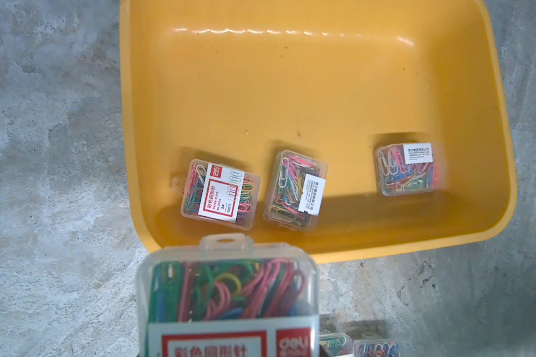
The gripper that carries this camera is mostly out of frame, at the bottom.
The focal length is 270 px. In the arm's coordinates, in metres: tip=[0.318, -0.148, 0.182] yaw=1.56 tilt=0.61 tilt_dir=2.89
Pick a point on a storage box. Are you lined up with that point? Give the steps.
Storage box: at (328, 0)
Going straight down, the gripper lands at: (230, 356)
Error right in the image ≈ 0.122 m
Error up in the image ≈ 0.266 m
Image right, in the arm's axes = (cos(yaw), sin(yaw)) = (cos(1.56), sin(1.56)) = (0.011, 1.000)
Image up, in the arm's axes = (-sin(yaw), cos(yaw)) = (-1.000, 0.011)
Move = error right * image right + error up * image up = 0.122 * (0.011, 1.000) + 0.266 * (-1.000, 0.011) = (-0.265, 0.125) m
New position = tip + move = (0.318, -0.148) + (-0.265, 0.125) = (0.053, -0.023) m
Length of the move = sqrt((-0.265)^2 + 0.125^2) = 0.293 m
Lined up (within 0.02 m)? 0.293 >= 0.02, so no
